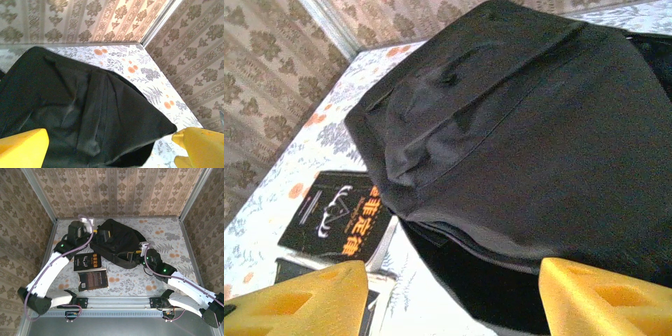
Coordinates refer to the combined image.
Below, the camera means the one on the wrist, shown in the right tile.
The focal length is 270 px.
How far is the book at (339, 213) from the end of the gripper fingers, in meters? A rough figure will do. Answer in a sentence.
The gap from the gripper tips to the book at (339, 213) is around 0.37 m.

